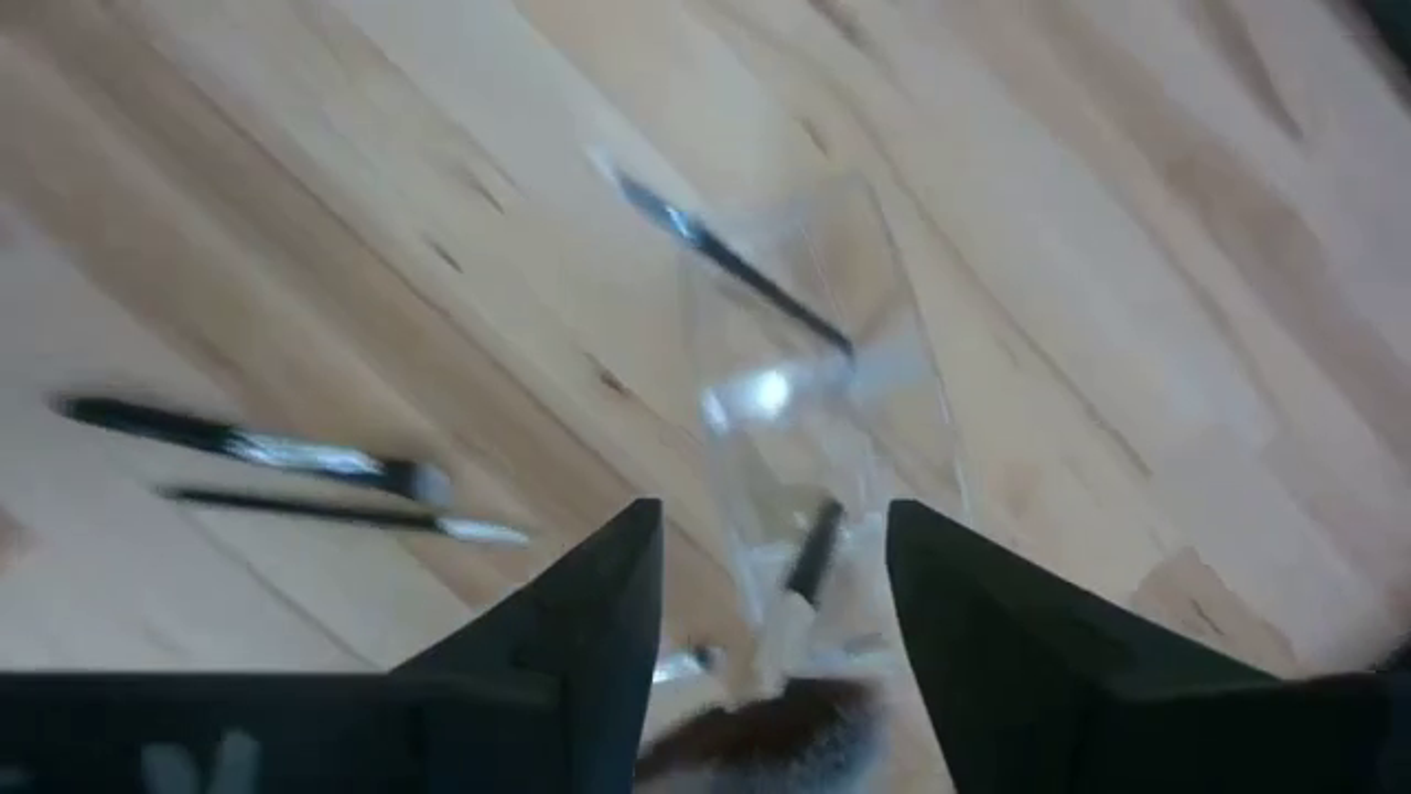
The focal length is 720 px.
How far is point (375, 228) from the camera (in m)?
0.259
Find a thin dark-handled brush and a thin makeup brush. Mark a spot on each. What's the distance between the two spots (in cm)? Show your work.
Thin dark-handled brush: pixel (408, 477), depth ≈ 27.2 cm
Thin makeup brush: pixel (664, 212), depth ≈ 26.6 cm
Difference in the image plane ≈ 13.9 cm
Depth difference = 27.2 − 26.6 = 0.6 cm
Distance = √(difference in the image plane² + depth difference²) = √(13.9² + 0.6²) = 13.9 cm
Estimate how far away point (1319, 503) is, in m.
0.301
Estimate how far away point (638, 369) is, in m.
0.273
